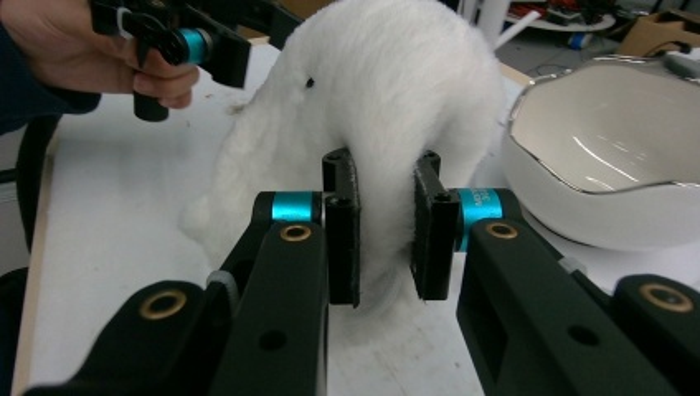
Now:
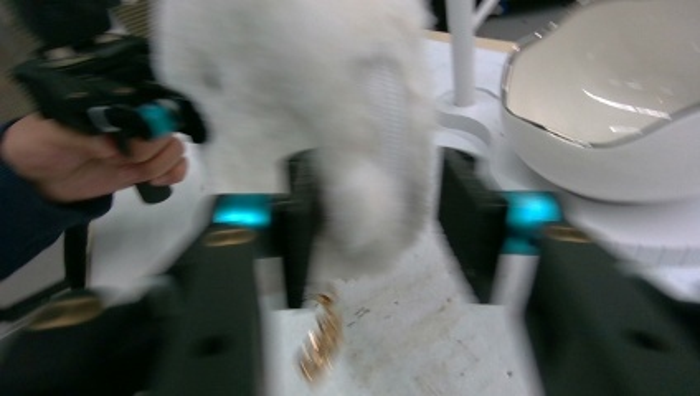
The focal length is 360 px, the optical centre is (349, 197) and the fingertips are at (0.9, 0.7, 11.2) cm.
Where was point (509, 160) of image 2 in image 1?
[492, 178]
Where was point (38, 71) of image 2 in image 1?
out of view
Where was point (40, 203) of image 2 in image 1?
[30, 78]
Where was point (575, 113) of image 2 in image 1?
[562, 154]
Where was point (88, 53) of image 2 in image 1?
out of view
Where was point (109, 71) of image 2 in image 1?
out of view
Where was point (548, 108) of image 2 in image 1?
[542, 144]
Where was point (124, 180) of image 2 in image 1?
[122, 86]
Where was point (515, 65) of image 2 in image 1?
[527, 97]
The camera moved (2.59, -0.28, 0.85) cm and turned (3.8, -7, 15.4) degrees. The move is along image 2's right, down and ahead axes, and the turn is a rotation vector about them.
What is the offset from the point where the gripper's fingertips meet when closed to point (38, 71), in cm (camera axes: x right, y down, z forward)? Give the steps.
Same point in image 1: out of view, so can't triangulate
Depth by eye ≈ 19.2 cm
Right of the camera = (x - centre x) * depth / focal length = (38 - 349) * 19.2 / 360 = -16.6 cm
Down from the camera = (y - centre y) * depth / focal length = (71 - 197) * 19.2 / 360 = -6.7 cm
From the fingertips = (right, down, depth) - fingertips = (-16.6, -6.7, 19.2) - (0.9, 0.7, 11.2) = (-17.5, -7.4, 8.0) cm
Would closing now pinch that exact spot? no
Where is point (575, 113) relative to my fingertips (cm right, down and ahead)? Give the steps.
Same point in image 1: (562, 154)
Lens distortion: small
With the camera's turn undone = (562, 154) rotated by (-3.8, 7, -15.4) degrees = (605, 110)
Shift in x = 605 - 575 = 30 px
Pixels from centre = 605 - 349 = 256 px
Depth = (focal length * move right - pixels from centre * move ahead) / shift = (360 * 2.59 - 256 * 0.85) / 30 = (932.4 - 217.6) / 30 = 714.8 / 30 = 23.8 cm
Right of the camera ≈ 15.1 cm
Down from the camera ≈ -5.6 cm
From the fingertips = (right, down, depth) - fingertips = (15.1, -5.6, 23.8) - (0.9, 0.7, 11.2) = (14.2, -6.3, 12.6) cm
Would closing now pinch that exact spot? no
